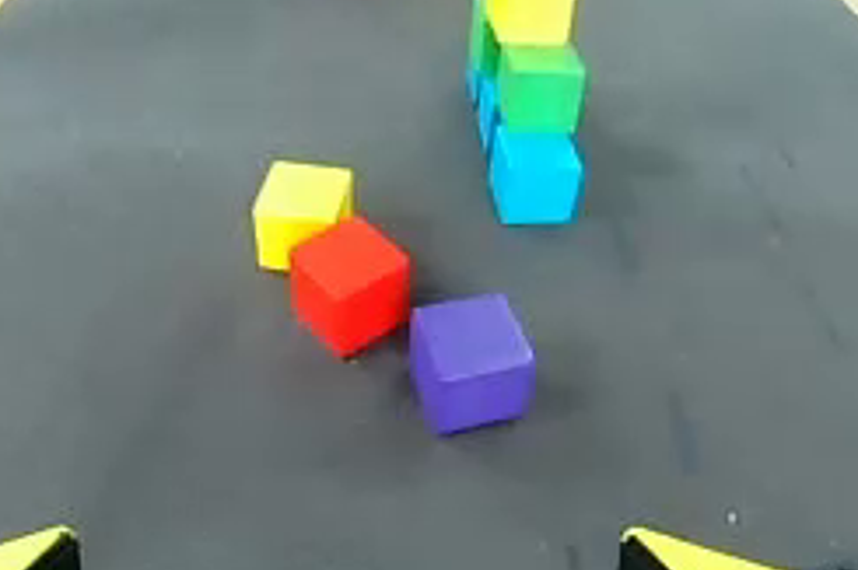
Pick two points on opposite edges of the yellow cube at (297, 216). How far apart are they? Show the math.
Physical span ≈ 3.3 cm
Endpoints: (253, 216), (344, 216)
Span in the image = 344 - 253 = 91 px
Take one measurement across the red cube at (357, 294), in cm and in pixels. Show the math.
Physical span ≈ 4.1 cm
Endpoints: (321, 230), (381, 337)
Span in the image = sqrt((381 - 321)^2 + (337 - 230)^2) = 123 px
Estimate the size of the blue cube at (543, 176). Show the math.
Physical span ≈ 3.7 cm
Endpoints: (492, 176), (583, 176)
Span in the image = 583 - 492 = 91 px
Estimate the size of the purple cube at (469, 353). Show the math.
Physical span ≈ 3.9 cm
Endpoints: (459, 302), (485, 425)
Span in the image = sqrt((485 - 459)^2 + (425 - 302)^2) = 126 px
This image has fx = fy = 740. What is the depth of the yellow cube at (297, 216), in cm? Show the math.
Depth = focal length * physical span / span in the image = 740 * 3.3 / 91 = 26.8 cm
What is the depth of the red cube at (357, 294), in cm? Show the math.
Depth = focal length * physical span / span in the image = 740 * 4.1 / 123 = 24.7 cm
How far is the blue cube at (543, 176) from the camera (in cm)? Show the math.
Depth = focal length * physical span / span in the image = 740 * 3.7 / 91 = 30.1 cm
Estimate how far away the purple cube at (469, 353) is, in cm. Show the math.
Depth = focal length * physical span / span in the image = 740 * 3.9 / 126 = 22.9 cm
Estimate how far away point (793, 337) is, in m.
0.26
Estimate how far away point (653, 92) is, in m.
0.38
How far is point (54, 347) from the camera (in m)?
0.25
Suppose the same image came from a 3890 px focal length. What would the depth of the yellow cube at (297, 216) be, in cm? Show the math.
Depth = focal length * physical span / span in the image = 3890 * 3.3 / 91 = 141.1 cm
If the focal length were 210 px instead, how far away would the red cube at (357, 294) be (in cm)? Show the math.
Depth = focal length * physical span / span in the image = 210 * 4.1 / 123 = 7.0 cm
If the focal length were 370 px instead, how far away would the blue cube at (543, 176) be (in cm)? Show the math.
Depth = focal length * physical span / span in the image = 370 * 3.7 / 91 = 15.0 cm
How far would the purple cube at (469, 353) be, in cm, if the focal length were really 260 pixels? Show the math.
Depth = focal length * physical span / span in the image = 260 * 3.9 / 126 = 8.0 cm
